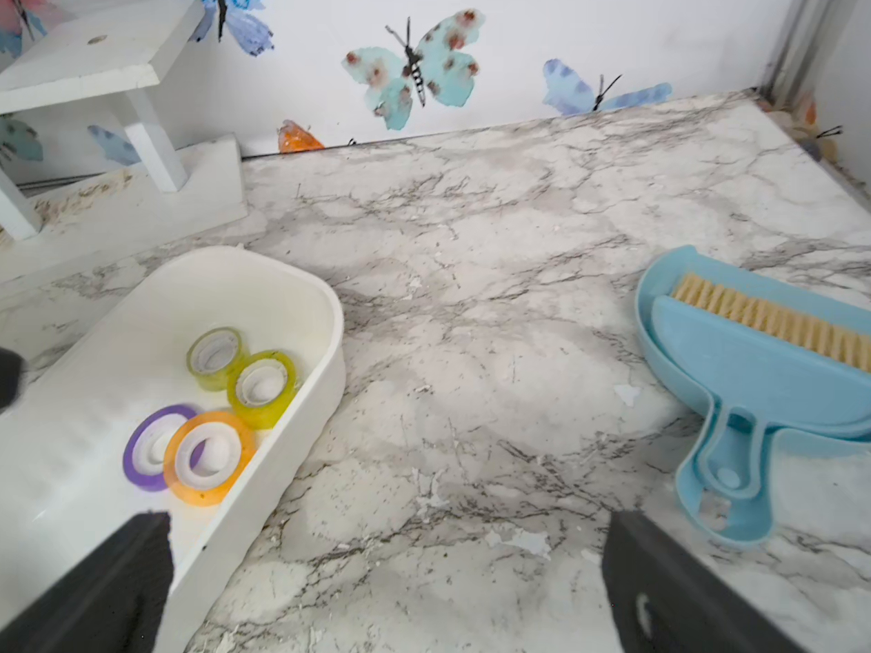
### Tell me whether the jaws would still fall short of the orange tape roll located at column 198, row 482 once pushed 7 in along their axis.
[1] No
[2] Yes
1

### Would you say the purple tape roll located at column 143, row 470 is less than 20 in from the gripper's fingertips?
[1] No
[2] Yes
2

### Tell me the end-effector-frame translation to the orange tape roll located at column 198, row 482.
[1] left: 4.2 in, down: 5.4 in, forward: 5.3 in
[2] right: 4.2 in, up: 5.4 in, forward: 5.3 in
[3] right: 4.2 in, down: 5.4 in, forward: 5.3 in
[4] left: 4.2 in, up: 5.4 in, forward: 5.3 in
1

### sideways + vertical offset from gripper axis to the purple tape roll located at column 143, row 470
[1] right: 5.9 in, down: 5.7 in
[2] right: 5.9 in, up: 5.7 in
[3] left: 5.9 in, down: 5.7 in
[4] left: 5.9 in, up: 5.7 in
3

